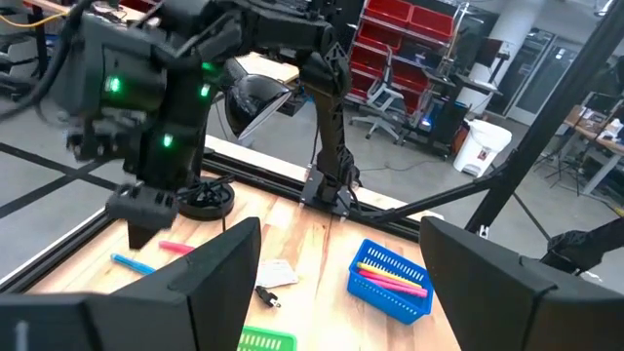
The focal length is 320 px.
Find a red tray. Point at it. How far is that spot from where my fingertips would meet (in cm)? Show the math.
Where the fingertips would meet: at (343, 233), depth ~ 11.0 cm
Red tray: at (430, 23), depth ~ 380.9 cm
Forward = object depth - fingertip depth = 380.9 - 11.0 = 369.9 cm
Right of the fingertips ~ 139.9 cm
Down from the fingertips ~ -189.7 cm
Total distance = sqrt(forward**2 + right**2 + down**2) = sqrt(369.9**2 + 139.9**2 + (-189.7)**2) = 438.6 cm
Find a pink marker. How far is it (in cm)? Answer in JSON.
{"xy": [163, 244], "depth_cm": 55.1}
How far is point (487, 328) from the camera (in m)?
0.073
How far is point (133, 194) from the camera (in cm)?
27.6
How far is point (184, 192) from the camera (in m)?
0.637
